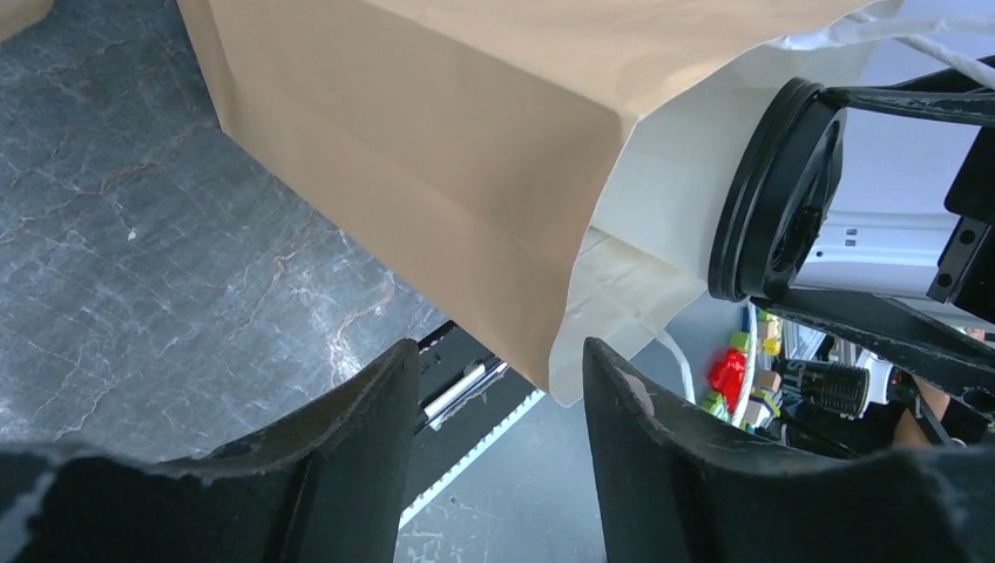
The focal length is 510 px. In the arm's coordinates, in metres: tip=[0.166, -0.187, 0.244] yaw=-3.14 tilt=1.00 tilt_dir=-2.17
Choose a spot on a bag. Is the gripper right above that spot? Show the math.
Bag: at (509, 135)
Going straight down, the gripper lands at: (258, 281)
Gap right in the picture ≈ -0.007 m (as if seen from straight overhead; perspective puts the point's pixel right of the landing spot)
Gap up in the picture ≈ 0.058 m
Picture right, in the arm's axes = (cos(yaw), sin(yaw)) = (cos(-3.14), sin(-3.14)) = (-1.000, -0.002)
Picture up, in the arm's axes = (-sin(yaw), cos(yaw)) = (0.002, -1.000)
Move = gap right * picture right + gap up * picture up = -0.007 * (-1.000, -0.002) + 0.058 * (0.002, -1.000) = (0.007, -0.058) m
New position = tip + move = (0.166, -0.187) + (0.007, -0.058) = (0.173, -0.245) m
Distance to move = sqrt(0.007^2 + (-0.058)^2) = 0.058 m
Lined up (within 0.02 m)? 0.058 >= 0.02, so no
